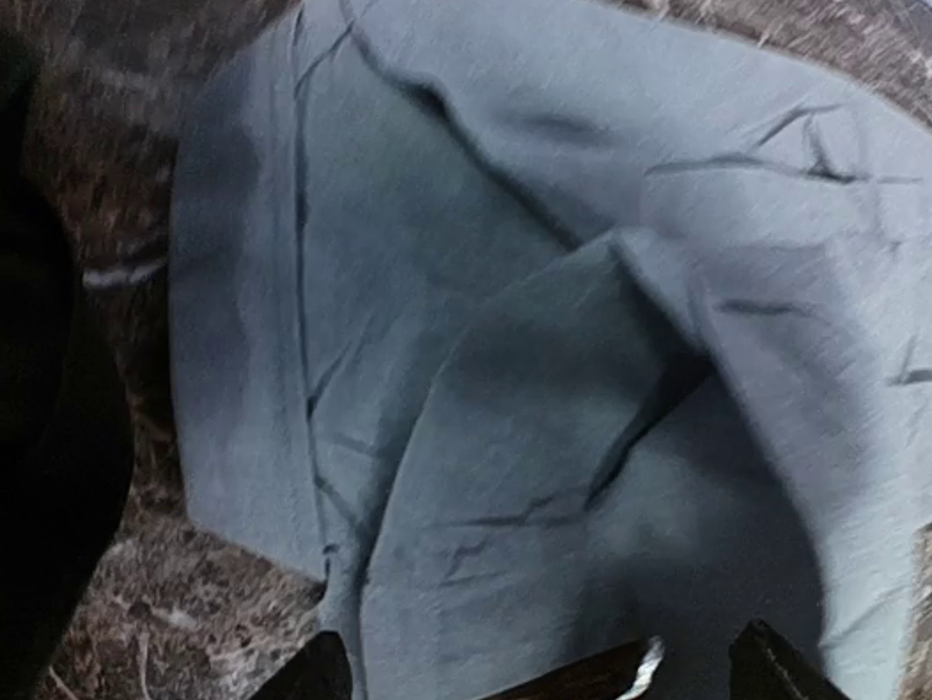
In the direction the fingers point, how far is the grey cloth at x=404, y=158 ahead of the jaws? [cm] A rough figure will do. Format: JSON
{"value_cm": 15}
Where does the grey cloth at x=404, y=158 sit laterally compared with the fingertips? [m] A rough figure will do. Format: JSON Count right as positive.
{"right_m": -0.05}
